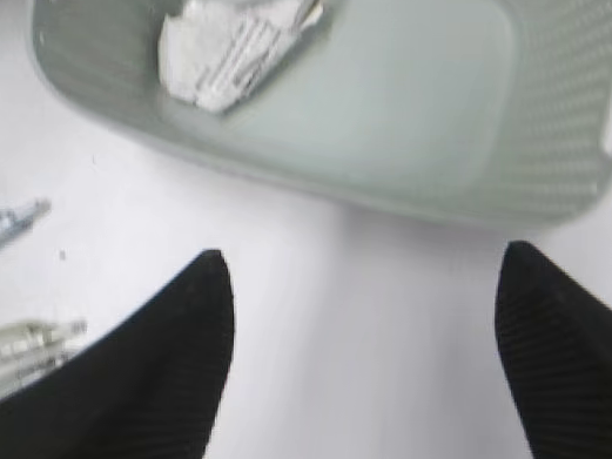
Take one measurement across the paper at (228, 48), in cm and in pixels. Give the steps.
Physical size ~ 7.9 cm
Edges: (159, 71), (319, 19)
Size in the image = sqrt((319 - 159)**2 + (71 - 19)**2) = 168 px
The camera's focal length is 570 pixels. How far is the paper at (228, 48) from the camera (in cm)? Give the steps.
Distance from the camera = focal length * physical size / size in the image = 570 * 7.9 / 168 = 26.8 cm
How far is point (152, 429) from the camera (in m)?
0.077
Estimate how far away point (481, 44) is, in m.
0.296
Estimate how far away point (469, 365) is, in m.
0.285
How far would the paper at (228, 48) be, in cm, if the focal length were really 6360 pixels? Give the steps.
Distance from the camera = focal length * physical size / size in the image = 6360 * 7.9 / 168 = 299.1 cm
